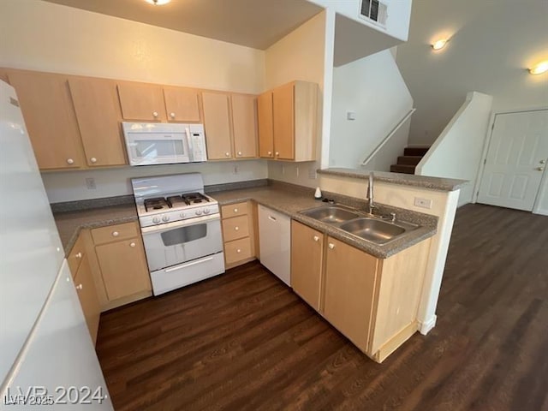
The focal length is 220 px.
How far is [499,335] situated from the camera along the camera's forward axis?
1.77 metres

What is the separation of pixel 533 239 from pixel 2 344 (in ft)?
17.4

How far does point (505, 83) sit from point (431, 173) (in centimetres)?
244

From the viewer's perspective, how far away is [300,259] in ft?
6.69

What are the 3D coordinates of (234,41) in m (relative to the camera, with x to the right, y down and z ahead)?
(-0.48, -1.98, 2.69)

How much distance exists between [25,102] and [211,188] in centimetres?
176

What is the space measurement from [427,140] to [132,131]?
6.10 m

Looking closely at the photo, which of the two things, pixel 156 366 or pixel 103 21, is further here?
pixel 103 21

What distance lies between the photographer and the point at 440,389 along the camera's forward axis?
1.41 metres

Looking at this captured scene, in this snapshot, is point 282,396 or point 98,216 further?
point 98,216

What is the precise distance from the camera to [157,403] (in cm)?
138

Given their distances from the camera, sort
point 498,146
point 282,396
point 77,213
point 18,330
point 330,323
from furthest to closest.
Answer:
point 498,146, point 77,213, point 330,323, point 282,396, point 18,330

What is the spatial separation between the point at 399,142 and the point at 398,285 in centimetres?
445

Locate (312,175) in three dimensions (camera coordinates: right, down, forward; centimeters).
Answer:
(45, -35, 260)

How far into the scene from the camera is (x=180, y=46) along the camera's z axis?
2.48 meters

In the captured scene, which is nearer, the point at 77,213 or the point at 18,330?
the point at 18,330

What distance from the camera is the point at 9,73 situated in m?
1.66

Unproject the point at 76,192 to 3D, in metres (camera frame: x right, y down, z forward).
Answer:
(-2.00, -0.13, 2.26)

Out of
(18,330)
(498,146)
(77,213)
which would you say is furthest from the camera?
(498,146)

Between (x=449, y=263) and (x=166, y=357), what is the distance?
3181mm

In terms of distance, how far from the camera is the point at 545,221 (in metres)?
3.98

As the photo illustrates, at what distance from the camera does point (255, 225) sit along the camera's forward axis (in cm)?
273

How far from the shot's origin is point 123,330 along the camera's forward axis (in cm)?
191
